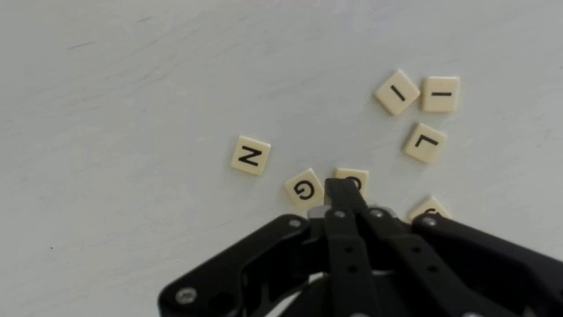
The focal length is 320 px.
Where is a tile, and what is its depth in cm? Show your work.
Pixel: (397, 93)
Edges: (383, 106), (411, 81)
Size in pixels = √((411 − 383)² + (106 − 81)²) = 38 px
Physical size ≈ 1.9 cm
Depth = focal length × physical size ÷ size in pixels = 320 × 1.9 ÷ 38 = 16.0 cm
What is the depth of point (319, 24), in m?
0.17
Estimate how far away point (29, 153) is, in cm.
18.1
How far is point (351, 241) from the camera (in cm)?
10.2
